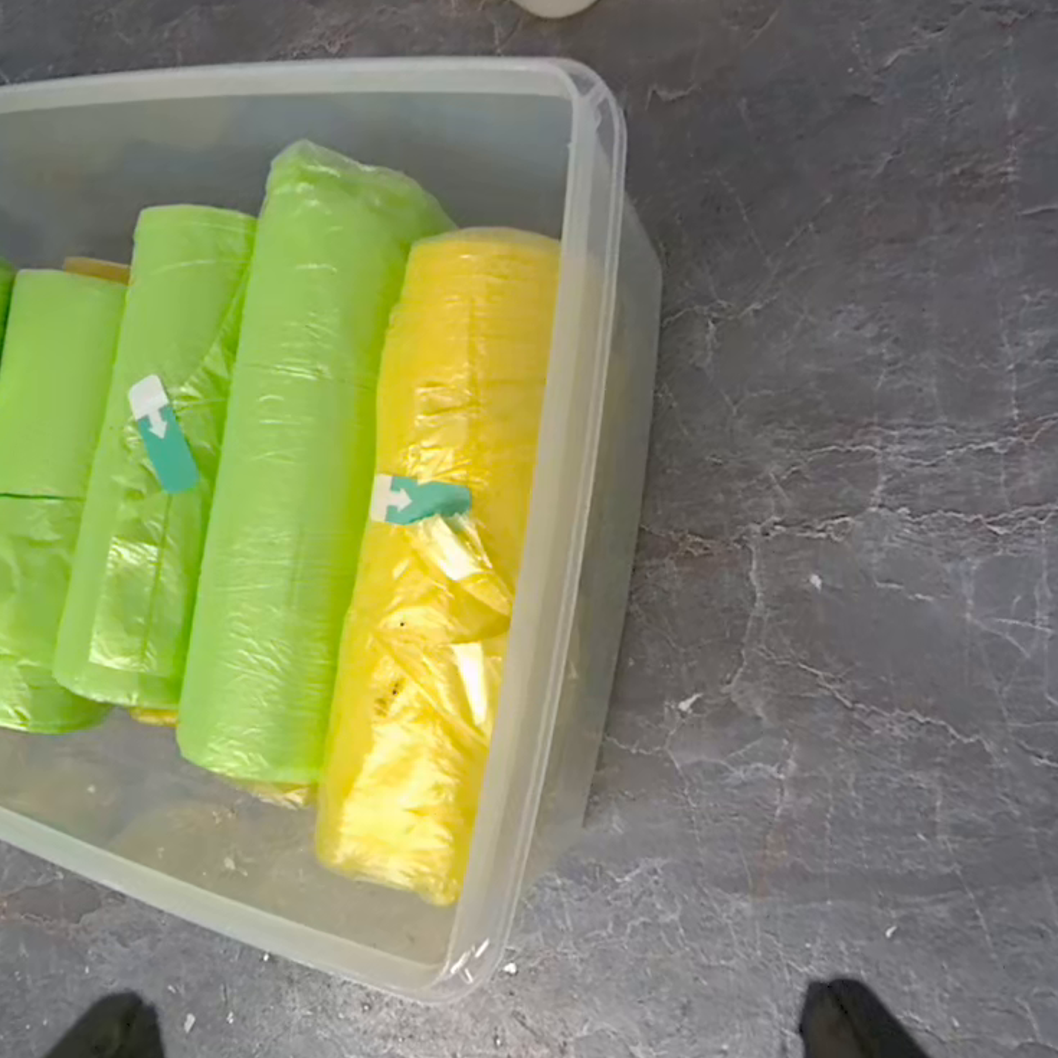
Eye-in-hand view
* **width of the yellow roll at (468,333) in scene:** 3.7 centimeters
